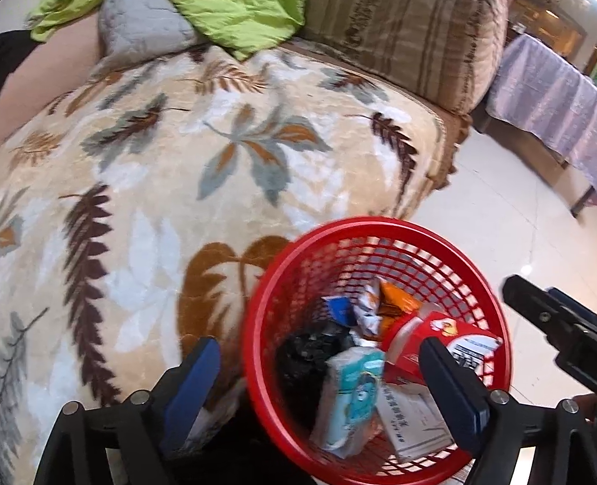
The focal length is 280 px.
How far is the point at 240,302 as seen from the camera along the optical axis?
0.192m

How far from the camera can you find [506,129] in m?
1.510

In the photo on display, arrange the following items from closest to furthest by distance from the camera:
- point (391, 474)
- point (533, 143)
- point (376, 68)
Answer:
1. point (391, 474)
2. point (376, 68)
3. point (533, 143)

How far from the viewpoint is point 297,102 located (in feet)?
1.096

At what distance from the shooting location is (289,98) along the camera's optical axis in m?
0.339

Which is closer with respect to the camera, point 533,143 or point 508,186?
point 508,186

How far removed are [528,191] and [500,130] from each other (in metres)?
0.683

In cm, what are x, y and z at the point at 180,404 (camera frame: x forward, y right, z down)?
(7.2, -4.0, 5.1)

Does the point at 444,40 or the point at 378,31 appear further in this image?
the point at 378,31

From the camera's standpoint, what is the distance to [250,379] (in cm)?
14.1

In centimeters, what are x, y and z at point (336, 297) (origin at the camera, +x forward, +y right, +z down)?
(27.2, 3.8, 5.6)

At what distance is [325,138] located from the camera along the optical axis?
0.955 feet

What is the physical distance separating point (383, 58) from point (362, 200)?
36.9 cm

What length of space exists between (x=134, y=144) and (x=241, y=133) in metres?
0.128

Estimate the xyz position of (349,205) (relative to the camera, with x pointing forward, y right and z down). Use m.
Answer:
(0.259, 0.048, -0.035)

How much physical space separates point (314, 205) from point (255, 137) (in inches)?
4.15

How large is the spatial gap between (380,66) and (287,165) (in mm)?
371

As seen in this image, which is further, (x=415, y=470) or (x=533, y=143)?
(x=533, y=143)

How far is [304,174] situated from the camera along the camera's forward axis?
0.843ft

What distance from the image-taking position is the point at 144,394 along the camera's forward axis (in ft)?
0.224

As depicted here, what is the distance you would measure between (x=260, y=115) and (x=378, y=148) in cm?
14.7

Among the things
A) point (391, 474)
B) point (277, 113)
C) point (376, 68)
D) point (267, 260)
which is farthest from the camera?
point (376, 68)

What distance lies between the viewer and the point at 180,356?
6.44 inches
